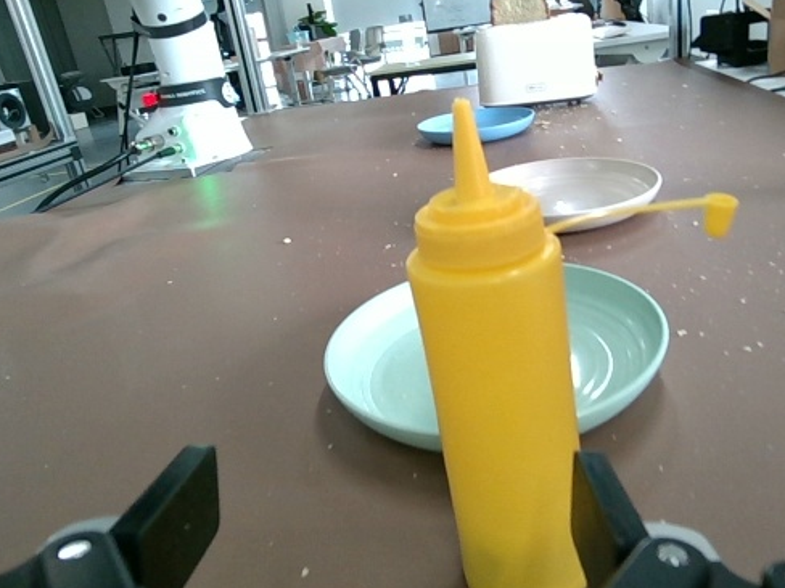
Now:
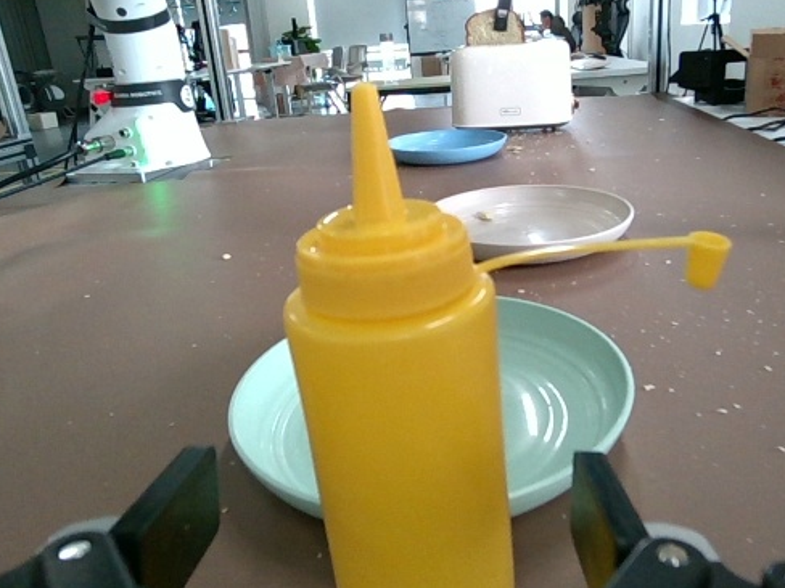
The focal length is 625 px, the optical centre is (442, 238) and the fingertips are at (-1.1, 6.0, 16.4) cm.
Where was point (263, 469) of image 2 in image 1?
[363, 409]
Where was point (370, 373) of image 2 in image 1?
[477, 306]
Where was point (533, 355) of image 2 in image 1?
[577, 311]
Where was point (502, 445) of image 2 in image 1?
[570, 370]
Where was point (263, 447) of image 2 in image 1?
[357, 393]
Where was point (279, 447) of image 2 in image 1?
[368, 393]
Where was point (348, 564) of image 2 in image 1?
[460, 467]
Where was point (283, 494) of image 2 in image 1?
[382, 427]
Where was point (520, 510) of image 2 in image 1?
[579, 429]
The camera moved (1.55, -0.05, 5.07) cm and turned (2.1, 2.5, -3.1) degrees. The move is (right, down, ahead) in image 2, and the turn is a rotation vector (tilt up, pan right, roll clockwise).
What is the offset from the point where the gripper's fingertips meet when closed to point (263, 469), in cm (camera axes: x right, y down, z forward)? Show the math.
In image 1: (363, 409)
Lens distortion: small
Without the rotation = (363, 409) rotated by (-2.1, -2.5, 3.1) degrees = (324, 430)
Disparity in x = 324 − 263 = 61 px
Pixels from centre = 324 − 442 = -118 px
Depth = (focal length × move right − pixels from centre × move ahead) ÷ disparity = (625 × 1.55 − (-118) × 5.07) ÷ 61 = (968.75 − (-598.26)) ÷ 61 = 1567.01 ÷ 61 = 25.7 cm
Right of the camera = (x − centre x) × depth ÷ focal length = (263 − 442) × 25.7 ÷ 625 = -7.4 cm
Down from the camera = (y − centre y) × depth ÷ focal length = (469 − 238) × 25.7 ÷ 625 = 9.5 cm
From the fingertips = (right, down, depth) − fingertips = (-7.4, 9.5, 25.7) − (-1.1, 6.0, 16.4) = (-6.3, 3.5, 9.3) cm
Between the fingers? no
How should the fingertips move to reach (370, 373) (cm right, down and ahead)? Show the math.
In image 1: (477, 306)
Lens distortion: small
Without the rotation = (477, 306) rotated by (-2.1, -2.5, 3.1) degrees = (445, 330)
Disparity in x = 445 − 370 = 75 px
Pixels from centre = 445 − 442 = 3 px
Depth = (focal length × move right − pixels from centre × move ahead) ÷ disparity = (625 × 1.55 − 3 × 5.07) ÷ 75 = (968.75 − 15.21) ÷ 75 = 953.54 ÷ 75 = 12.7 cm
Right of the camera = (x − centre x) × depth ÷ focal length = (370 − 442) × 12.7 ÷ 625 = -1.5 cm
Down from the camera = (y − centre y) × depth ÷ focal length = (373 − 238) × 12.7 ÷ 625 = 2.7 cm
From the fingertips = (right, down, depth) − fingertips = (-1.5, 2.7, 12.7) − (-1.1, 6.0, 16.4) = (-0.4, -3.3, -3.7) cm
Between the fingers? no
